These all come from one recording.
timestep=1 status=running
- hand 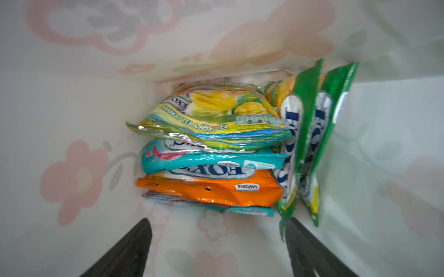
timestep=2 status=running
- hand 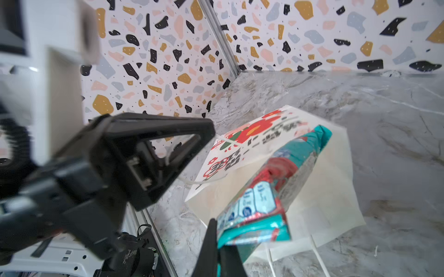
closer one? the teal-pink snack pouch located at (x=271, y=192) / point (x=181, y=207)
the teal-pink snack pouch located at (x=271, y=192)
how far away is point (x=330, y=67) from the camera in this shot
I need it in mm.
524 mm
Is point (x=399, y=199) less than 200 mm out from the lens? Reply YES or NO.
NO
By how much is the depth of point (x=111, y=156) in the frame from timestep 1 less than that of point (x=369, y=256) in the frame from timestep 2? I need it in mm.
129 mm
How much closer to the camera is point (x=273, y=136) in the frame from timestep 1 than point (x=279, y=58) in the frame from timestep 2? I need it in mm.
483 mm
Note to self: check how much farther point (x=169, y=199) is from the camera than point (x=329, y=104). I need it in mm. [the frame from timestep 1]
26 mm
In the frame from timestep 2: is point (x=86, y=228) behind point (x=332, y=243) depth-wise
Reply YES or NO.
NO
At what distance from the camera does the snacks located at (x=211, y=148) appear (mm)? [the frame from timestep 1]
147 mm
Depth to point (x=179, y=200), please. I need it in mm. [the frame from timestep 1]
159 mm
